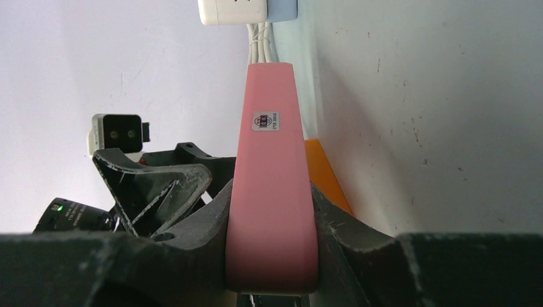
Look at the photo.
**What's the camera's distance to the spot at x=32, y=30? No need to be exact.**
25 in

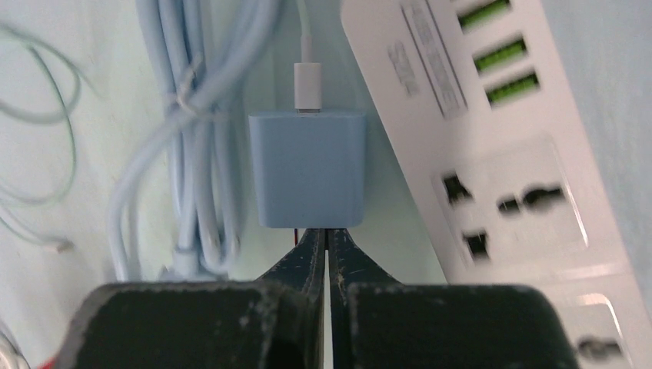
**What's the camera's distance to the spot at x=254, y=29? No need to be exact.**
5 in

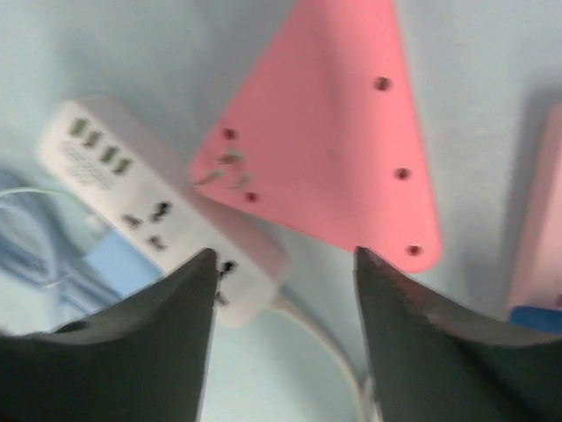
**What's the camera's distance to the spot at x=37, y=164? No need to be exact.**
10 in

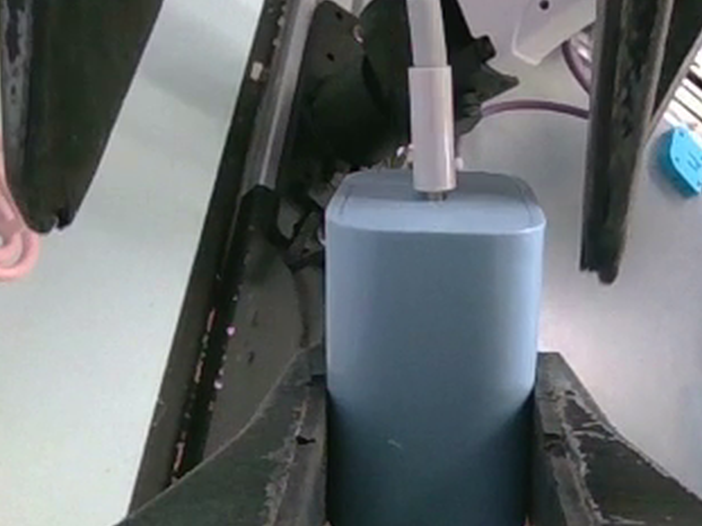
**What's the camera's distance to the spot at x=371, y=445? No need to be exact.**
4 in

